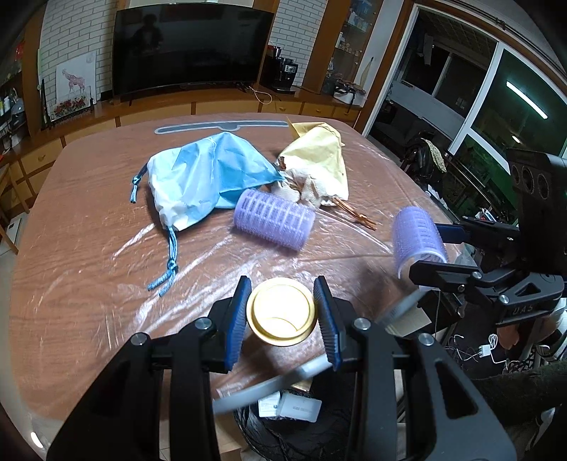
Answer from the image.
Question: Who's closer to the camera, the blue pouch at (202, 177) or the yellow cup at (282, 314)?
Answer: The yellow cup

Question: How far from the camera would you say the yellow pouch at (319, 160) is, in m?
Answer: 0.239 m

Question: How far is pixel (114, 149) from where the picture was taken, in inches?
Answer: 9.2 in

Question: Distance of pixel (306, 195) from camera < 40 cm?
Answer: Yes

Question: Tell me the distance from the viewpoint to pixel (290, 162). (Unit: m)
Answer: 0.220 m

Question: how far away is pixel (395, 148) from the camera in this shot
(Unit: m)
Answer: 2.443 m

